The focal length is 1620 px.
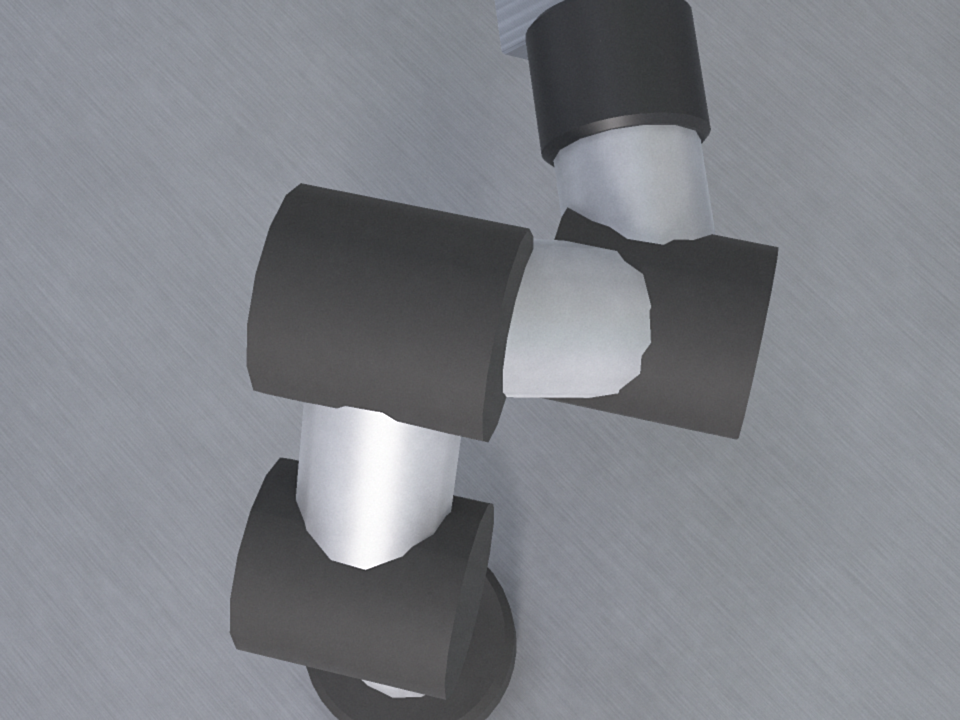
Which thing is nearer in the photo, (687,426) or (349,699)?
(687,426)

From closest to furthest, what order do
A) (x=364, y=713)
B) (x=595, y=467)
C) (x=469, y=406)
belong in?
(x=469, y=406) < (x=364, y=713) < (x=595, y=467)

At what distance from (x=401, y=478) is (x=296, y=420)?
271 mm

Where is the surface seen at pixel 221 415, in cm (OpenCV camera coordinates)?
(-13.2, 2.8, 82.7)

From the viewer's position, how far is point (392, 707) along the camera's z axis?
29.13 inches

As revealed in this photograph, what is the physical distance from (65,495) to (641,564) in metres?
0.292

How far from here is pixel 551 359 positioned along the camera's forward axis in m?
0.568

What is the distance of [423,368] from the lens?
0.526m

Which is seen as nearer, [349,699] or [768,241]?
[349,699]

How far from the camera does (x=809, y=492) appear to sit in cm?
79.4

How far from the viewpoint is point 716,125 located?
0.860 m

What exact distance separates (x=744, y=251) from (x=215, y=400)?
33.4 centimetres

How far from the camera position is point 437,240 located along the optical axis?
53.3 cm

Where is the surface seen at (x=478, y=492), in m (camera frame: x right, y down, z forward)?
(-0.001, 0.066, 0.805)

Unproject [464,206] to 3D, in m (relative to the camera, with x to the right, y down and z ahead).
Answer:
(-0.008, -0.081, 0.855)

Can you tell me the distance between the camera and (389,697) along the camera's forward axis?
0.742 m

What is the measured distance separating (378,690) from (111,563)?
15.9 centimetres

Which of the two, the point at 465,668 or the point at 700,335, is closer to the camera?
the point at 700,335

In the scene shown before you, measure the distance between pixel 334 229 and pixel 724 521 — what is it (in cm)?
33.1

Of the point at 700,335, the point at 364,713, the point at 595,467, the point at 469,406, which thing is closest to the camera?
the point at 469,406

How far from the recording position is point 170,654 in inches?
31.09

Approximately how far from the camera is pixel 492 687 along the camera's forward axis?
0.741 metres

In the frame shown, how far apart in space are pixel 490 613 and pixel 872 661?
18.4 centimetres
